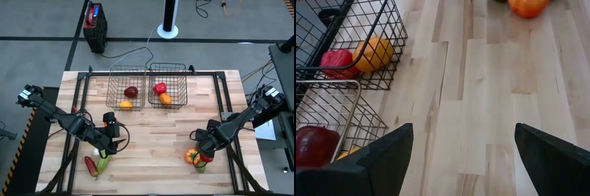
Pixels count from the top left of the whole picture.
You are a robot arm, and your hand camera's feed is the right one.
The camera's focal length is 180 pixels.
Q: Up or down from the gripper's aim in the wrist cam: how far to the red pepper at pixel 336,58?
A: 0.9 centimetres up
Q: In 3D, how far are the fingertips from the dark red apple at pixel 312,146?
A: 30.0 centimetres
Q: Identify whether the red pepper at pixel 336,58 is left or right of the gripper in the image.
A: left
